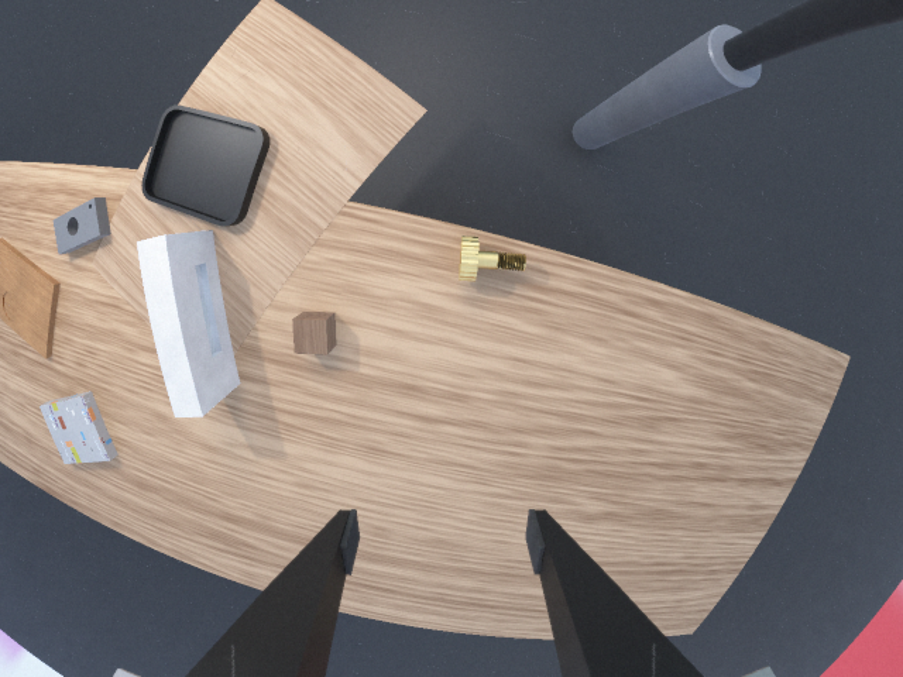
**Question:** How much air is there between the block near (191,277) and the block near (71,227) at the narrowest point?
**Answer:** roughly 5.5 in

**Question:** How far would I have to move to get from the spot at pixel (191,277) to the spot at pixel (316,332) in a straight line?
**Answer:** roughly 6.2 in

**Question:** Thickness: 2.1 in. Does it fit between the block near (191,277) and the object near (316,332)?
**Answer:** yes

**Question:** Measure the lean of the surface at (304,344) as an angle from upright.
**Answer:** roughly 90 deg

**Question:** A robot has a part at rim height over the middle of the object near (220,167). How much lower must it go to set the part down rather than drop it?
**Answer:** roughly 0.6 in

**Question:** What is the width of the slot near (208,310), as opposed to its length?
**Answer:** roughly 1.0 in

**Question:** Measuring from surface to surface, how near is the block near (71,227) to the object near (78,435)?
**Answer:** roughly 8.7 in

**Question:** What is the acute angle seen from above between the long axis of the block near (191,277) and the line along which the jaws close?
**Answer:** roughly 85 deg

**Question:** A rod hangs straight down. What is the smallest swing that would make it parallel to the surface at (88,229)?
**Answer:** roughly 90 deg

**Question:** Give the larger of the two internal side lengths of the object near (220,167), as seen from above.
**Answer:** roughly 5.8 in

